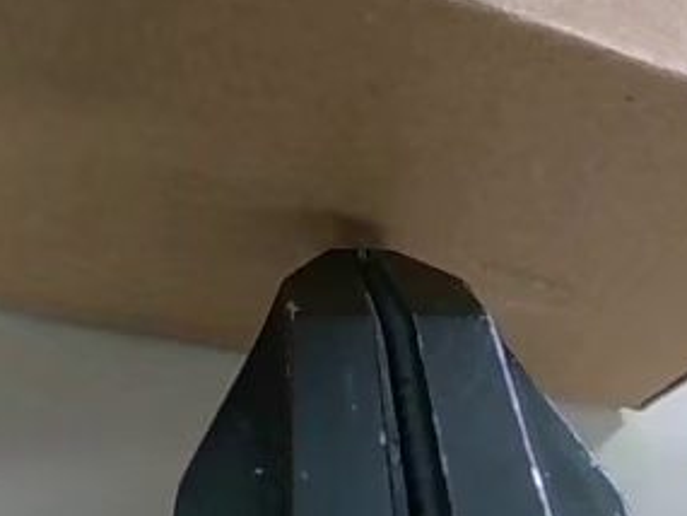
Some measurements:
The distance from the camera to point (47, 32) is 0.07 metres.
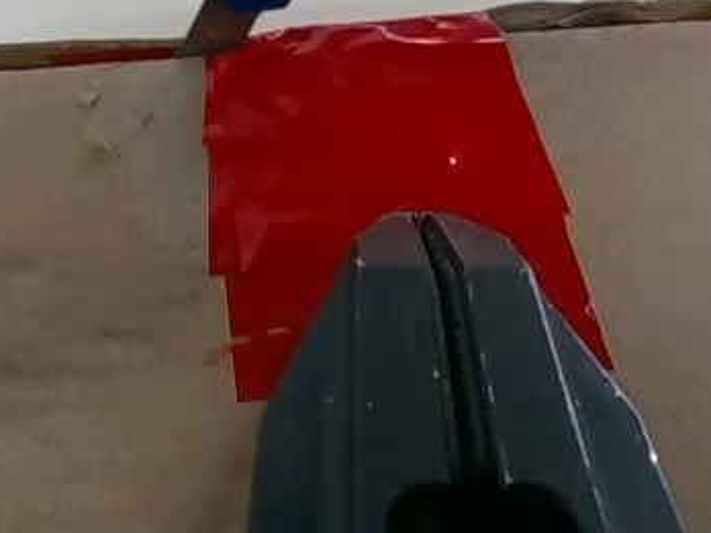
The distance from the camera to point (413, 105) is 0.12 metres.
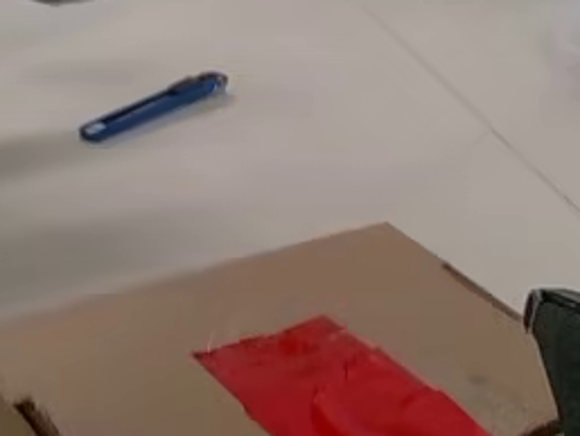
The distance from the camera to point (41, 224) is 0.37 metres.
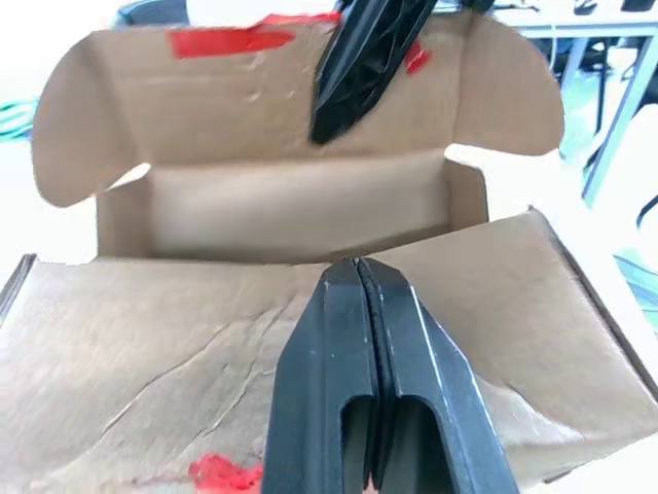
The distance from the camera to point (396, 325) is 0.07 metres.
